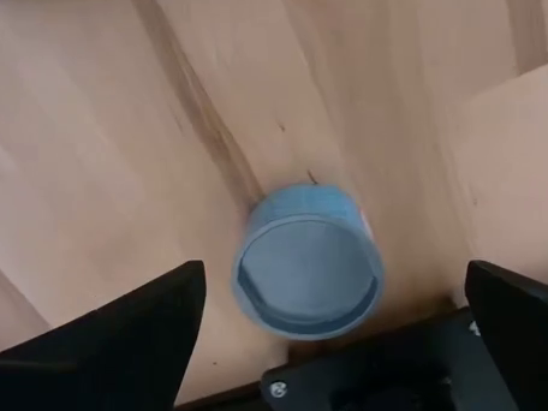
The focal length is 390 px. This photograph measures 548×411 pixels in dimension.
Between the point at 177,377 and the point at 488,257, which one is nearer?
the point at 177,377

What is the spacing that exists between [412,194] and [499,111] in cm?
5.4

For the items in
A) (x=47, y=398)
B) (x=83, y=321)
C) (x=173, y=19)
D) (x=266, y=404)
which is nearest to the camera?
(x=47, y=398)

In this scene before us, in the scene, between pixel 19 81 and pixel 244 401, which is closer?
pixel 19 81

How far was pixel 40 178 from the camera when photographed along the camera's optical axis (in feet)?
0.65

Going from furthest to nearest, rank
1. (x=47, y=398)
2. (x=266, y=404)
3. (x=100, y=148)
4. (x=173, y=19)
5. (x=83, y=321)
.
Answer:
1. (x=266, y=404)
2. (x=100, y=148)
3. (x=173, y=19)
4. (x=83, y=321)
5. (x=47, y=398)

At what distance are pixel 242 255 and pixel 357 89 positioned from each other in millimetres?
88

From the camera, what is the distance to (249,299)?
17.0 cm

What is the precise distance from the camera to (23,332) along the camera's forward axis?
23.9 centimetres

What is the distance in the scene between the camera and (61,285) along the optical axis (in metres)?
0.22

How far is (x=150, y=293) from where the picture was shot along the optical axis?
0.08m

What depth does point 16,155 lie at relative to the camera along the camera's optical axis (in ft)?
0.63

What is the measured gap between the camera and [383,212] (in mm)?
193

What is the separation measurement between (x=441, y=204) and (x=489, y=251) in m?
0.04

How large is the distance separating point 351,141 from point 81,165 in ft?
0.42

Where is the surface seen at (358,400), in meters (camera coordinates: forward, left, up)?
(0.197, -0.044, -0.101)

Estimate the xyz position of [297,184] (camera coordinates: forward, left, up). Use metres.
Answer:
(0.188, -0.012, 0.010)

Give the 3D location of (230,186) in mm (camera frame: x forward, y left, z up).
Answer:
(193, 21, 9)

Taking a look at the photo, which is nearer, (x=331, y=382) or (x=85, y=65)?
(x=85, y=65)

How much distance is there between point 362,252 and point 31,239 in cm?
17.0

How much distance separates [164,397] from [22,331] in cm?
20.2

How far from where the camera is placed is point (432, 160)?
7.13 inches

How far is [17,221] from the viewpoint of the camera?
0.21m
